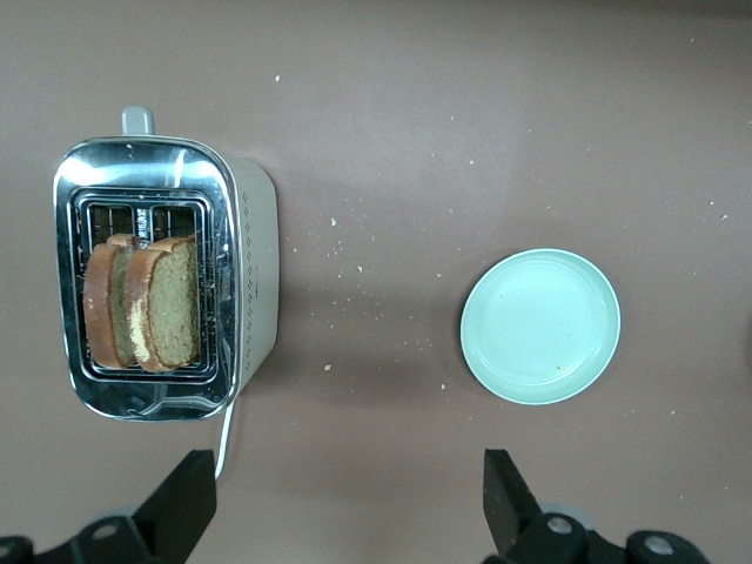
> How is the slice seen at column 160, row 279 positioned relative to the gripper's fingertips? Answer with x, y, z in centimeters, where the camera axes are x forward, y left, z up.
18.0, 15.6, 6.8
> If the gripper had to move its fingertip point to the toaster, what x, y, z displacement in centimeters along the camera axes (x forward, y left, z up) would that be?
20.4, 17.4, 14.3
